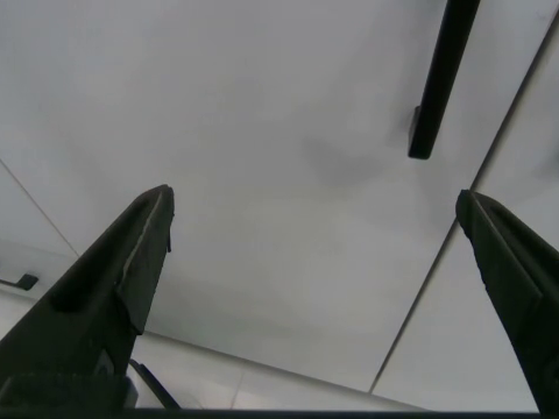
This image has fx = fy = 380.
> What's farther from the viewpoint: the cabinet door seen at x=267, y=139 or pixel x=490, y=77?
The cabinet door seen at x=267, y=139.
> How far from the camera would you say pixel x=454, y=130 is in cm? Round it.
Around 21cm.
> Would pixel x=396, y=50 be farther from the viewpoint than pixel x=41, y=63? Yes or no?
No.
